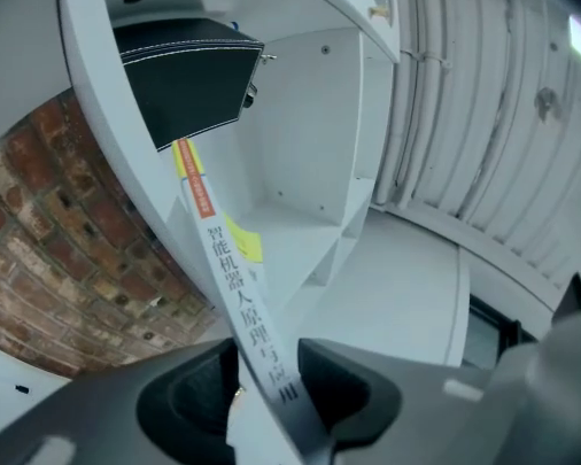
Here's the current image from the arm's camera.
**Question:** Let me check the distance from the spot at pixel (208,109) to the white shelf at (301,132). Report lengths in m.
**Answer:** ~0.250 meters

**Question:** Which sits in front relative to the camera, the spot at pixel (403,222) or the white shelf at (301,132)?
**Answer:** the white shelf at (301,132)

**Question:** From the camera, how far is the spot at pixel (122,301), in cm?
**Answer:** ~28.6 centimeters

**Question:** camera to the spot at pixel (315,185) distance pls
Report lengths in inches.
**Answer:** ~16.0 inches

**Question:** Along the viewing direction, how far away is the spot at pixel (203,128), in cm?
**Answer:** ~14.6 centimeters

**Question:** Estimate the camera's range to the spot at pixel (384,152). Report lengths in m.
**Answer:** ~1.124 meters

